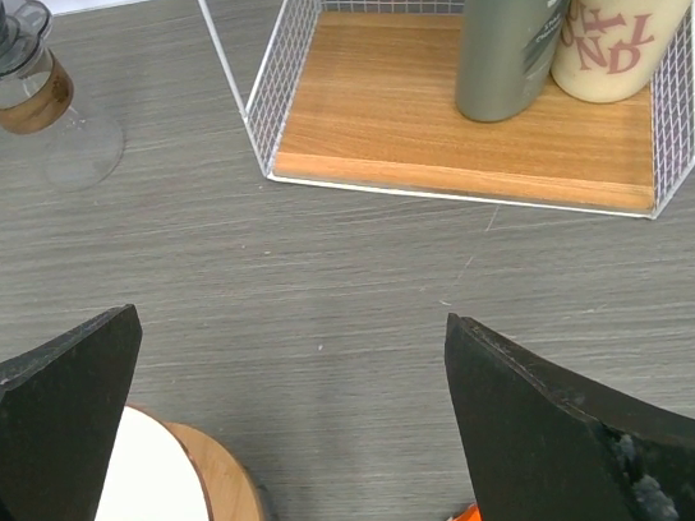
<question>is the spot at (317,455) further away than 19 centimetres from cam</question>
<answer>Yes.</answer>
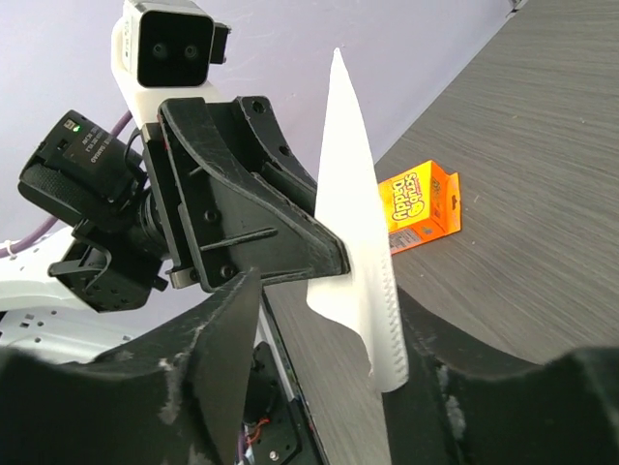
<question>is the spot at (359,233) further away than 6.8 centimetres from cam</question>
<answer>Yes.</answer>
